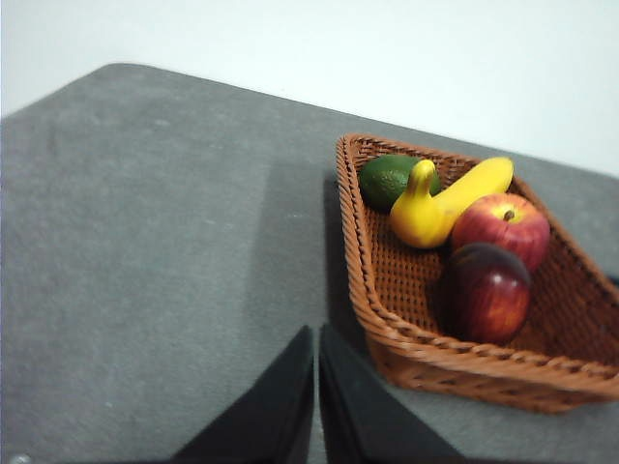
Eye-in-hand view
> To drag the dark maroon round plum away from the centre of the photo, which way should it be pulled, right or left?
right
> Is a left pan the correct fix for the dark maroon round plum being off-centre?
no
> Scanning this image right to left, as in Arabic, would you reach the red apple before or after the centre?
before
